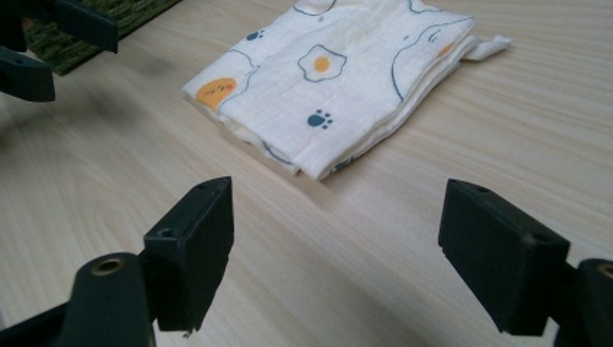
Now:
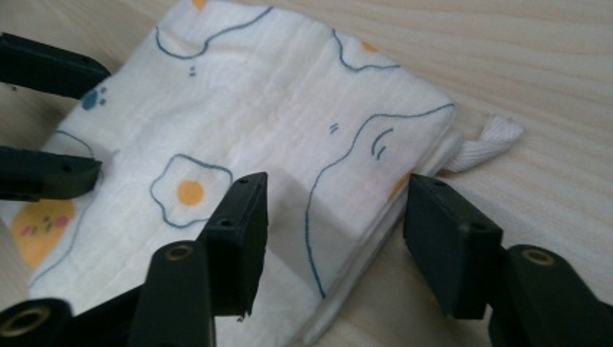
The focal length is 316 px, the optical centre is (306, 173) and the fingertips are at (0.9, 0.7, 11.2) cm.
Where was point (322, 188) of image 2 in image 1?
[401, 55]
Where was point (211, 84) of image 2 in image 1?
[337, 18]
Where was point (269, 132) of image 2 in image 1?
[368, 40]
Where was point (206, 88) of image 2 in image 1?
[333, 20]
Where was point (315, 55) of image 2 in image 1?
[396, 7]
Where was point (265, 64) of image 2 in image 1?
[368, 9]
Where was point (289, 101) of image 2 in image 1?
[380, 28]
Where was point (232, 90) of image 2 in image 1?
[350, 18]
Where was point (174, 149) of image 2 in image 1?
[315, 42]
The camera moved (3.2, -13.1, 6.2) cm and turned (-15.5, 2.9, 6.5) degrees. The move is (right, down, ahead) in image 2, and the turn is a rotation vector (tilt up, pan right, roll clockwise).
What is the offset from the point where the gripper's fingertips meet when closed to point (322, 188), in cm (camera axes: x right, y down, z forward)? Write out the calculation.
In image 1: (401, 55)
Lens distortion: small
Without the rotation = (401, 55) rotated by (15.5, -2.9, -6.5) degrees = (376, -65)
Shift in y = -65 - 188 = -253 px
Pixels from centre = -65 - 173 = -238 px
Depth = (focal length × move down - pixels from centre × move ahead) / shift = (316 × (-13.1) - (-238) × 6.2) / (-253) = (-4139.6 - (-1475.6)) / (-253) = -2664 / (-253) = 10.5 cm
Right of the camera = (x - centre x) × depth / focal length = (322 - 306) × 10.5 / 316 = 0.5 cm
Down from the camera = (y - centre y) × depth / focal length = (188 - 173) × 10.5 / 316 = 0.5 cm
From the fingertips = (right, down, depth) - fingertips = (0.5, 0.5, 10.5) - (0.9, 0.7, 11.2) = (-0.4, -0.2, -0.7) cm
Between the fingers? yes
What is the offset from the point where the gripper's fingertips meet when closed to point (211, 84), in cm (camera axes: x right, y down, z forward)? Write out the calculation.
In image 1: (337, 18)
Lens distortion: small
Without the rotation = (337, 18) rotated by (15.5, -2.9, -6.5) degrees = (299, -109)
Shift in y = -109 - 84 = -193 px
Pixels from centre = -109 - 173 = -282 px
Depth = (focal length × move down - pixels from centre × move ahead) / shift = (316 × (-13.1) - (-282) × 6.2) / (-193) = (-4139.6 - (-1748.4)) / (-193) = -2391.2 / (-193) = 12.4 cm
Right of the camera = (x - centre x) × depth / focal length = (211 - 306) × 12.4 / 316 = -3.7 cm
Down from the camera = (y - centre y) × depth / focal length = (84 - 173) × 12.4 / 316 = -3.5 cm
From the fingertips = (right, down, depth) - fingertips = (-3.7, -3.5, 12.4) - (0.9, 0.7, 11.2) = (-4.6, -4.2, 1.2) cm
Between the fingers? no
